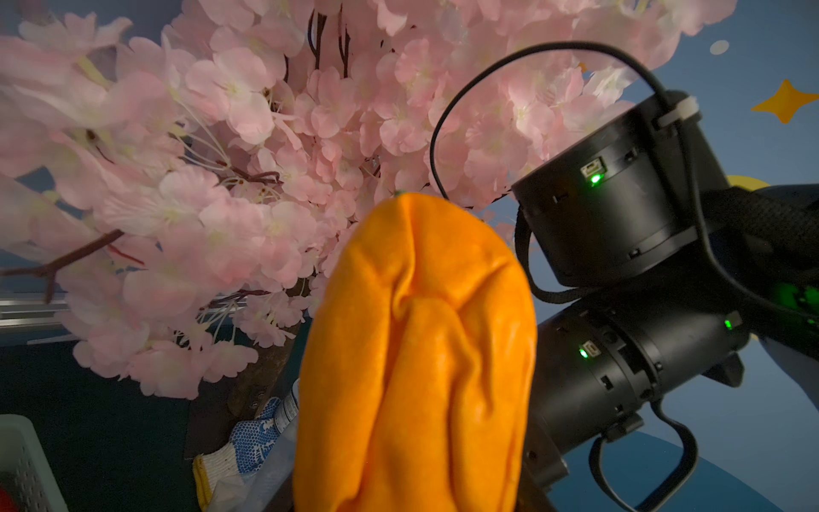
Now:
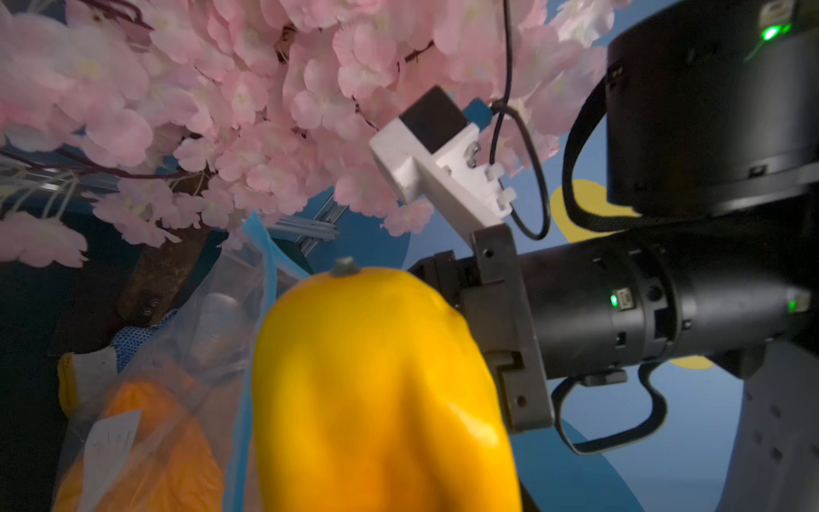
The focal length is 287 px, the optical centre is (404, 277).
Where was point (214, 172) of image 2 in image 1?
[318, 273]
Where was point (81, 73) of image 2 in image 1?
[272, 234]
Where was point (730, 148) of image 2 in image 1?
moved
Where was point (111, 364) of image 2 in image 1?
[232, 459]
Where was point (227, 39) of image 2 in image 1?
[329, 173]
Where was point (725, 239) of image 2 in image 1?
moved
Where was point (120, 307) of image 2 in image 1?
[232, 405]
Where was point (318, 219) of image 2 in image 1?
hidden
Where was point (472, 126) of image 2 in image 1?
moved
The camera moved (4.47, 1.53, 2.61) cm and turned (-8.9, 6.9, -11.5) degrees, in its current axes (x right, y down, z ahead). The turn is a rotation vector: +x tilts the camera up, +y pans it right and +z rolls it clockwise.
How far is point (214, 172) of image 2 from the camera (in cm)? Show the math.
In image 1: (318, 273)
Lens distortion: small
Without the rotation = (318, 273) rotated by (8.9, -6.9, 11.5) degrees = (284, 205)
Disparity in x = 284 − 214 = 70 px
Pixels from centre = 284 − 404 = -120 px
Depth = (focal length × move right − pixels from centre × move ahead) ÷ disparity = (287 × 4.47 − (-120) × 2.61) ÷ 70 = (1282.89 − (-313.2)) ÷ 70 = 1596.09 ÷ 70 = 22.8 cm
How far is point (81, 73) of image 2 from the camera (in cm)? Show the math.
In image 1: (272, 234)
Lens distortion: small, but non-square pixels can throw off triangulation
Depth by eye ≈ 11.0 cm
